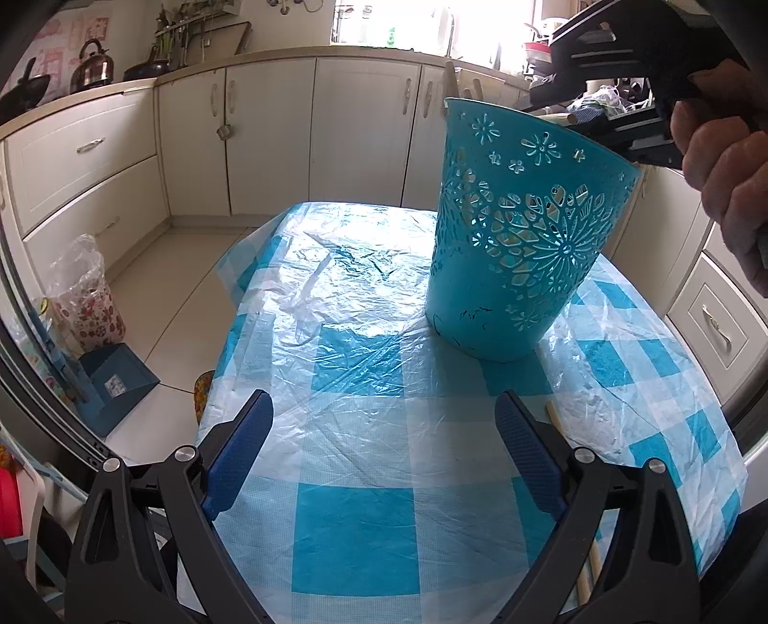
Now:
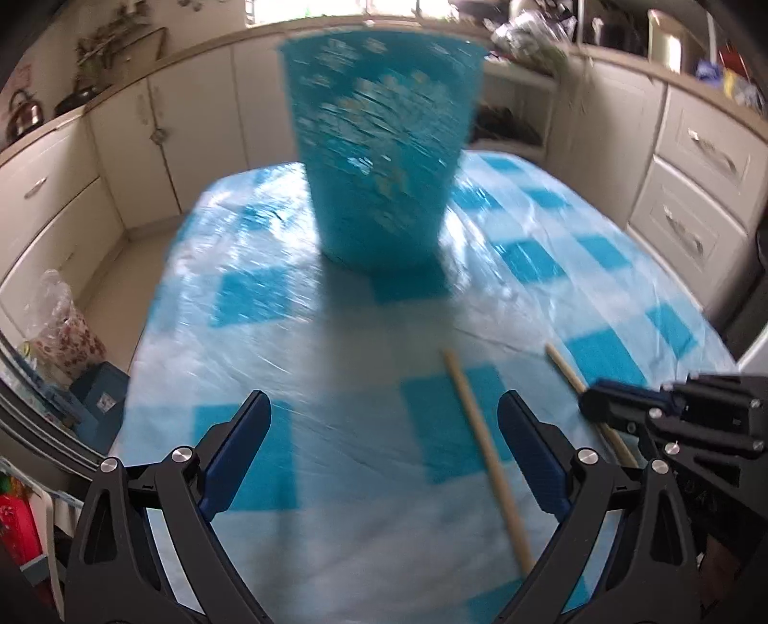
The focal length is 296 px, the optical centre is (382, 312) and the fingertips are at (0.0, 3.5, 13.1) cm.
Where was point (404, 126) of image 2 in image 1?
[570, 236]
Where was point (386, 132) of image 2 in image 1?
[555, 238]
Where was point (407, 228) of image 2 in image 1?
[530, 327]
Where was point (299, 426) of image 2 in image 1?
[421, 516]
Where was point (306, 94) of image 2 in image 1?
[495, 176]
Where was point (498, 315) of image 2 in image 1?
[585, 418]
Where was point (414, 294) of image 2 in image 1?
[520, 389]
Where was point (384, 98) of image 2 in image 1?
[568, 207]
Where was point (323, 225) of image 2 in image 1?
[444, 301]
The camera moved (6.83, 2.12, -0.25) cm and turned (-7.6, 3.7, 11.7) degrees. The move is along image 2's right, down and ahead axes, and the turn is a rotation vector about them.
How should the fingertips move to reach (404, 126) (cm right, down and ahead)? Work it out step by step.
Same point in image 1: (570, 236)
Lens distortion: too large to triangulate
Estimated depth ≈ 13.1 cm
Right of the camera ≈ 1.2 cm
Down from the camera ≈ -9.6 cm
Offset = (right, down, depth) - fingertips = (1.2, -9.6, 13.1) - (0.0, 3.5, 13.1) = (1.2, -13.1, 0.0) cm
Is that point where the fingertips would close? no
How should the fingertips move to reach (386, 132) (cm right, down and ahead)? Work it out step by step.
Same point in image 1: (555, 238)
Lens distortion: too large to triangulate
Estimated depth ≈ 13.3 cm
Right of the camera ≈ 0.2 cm
Down from the camera ≈ -9.3 cm
Offset = (right, down, depth) - fingertips = (0.2, -9.3, 13.3) - (0.0, 3.5, 13.1) = (0.2, -12.8, 0.2) cm
Is that point where the fingertips would close? no
